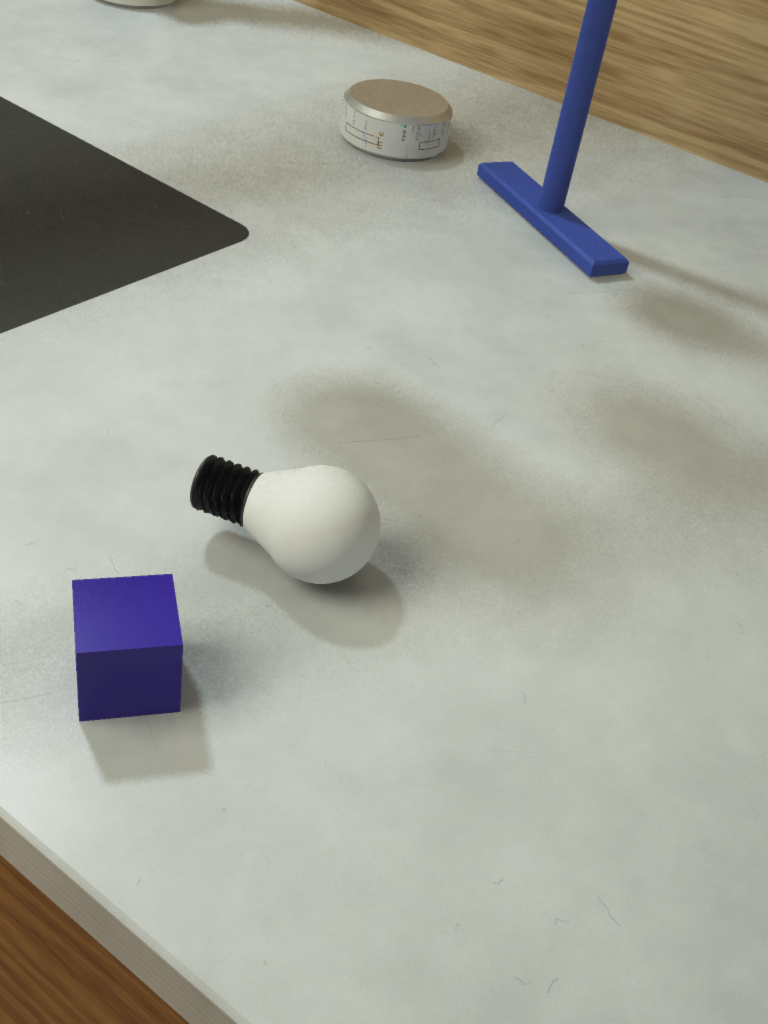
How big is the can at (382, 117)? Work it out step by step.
True size ≈ 8.3 cm
Edges: (342, 111), (449, 129)
Size in the image = √((449 − 342)² + (129 − 111)²) = 109 px
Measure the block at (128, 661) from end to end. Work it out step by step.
True size ≈ 5.2 cm
Edges: (124, 577), (132, 716)
Size in the image = √((132 − 124)² + (716 − 577)²) = 139 px
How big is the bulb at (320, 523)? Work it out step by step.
True size ≈ 7.6 cm
Edges: (212, 514), (380, 529)
Size in the image = √((380 − 212)² + (529 − 514)²) = 169 px
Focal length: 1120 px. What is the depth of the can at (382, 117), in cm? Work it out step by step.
Distance = focal length × true size / size in the image = 1120 × 8.3 / 109 = 85.3 cm
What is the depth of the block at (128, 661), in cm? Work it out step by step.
Distance = focal length × true size / size in the image = 1120 × 5.2 / 139 = 41.9 cm
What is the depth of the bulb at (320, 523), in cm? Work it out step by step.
Distance = focal length × true size / size in the image = 1120 × 7.6 / 169 = 50.4 cm
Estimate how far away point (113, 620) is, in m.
0.406
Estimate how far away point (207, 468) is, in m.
0.485
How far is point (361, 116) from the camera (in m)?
0.844
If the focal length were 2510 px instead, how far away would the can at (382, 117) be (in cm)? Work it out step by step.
Distance = focal length × true size / size in the image = 2510 × 8.3 / 109 = 191.1 cm
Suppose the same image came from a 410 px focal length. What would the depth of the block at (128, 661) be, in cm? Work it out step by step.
Distance = focal length × true size / size in the image = 410 × 5.2 / 139 = 15.3 cm
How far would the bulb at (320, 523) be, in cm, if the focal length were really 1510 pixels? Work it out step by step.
Distance = focal length × true size / size in the image = 1510 × 7.6 / 169 = 67.9 cm
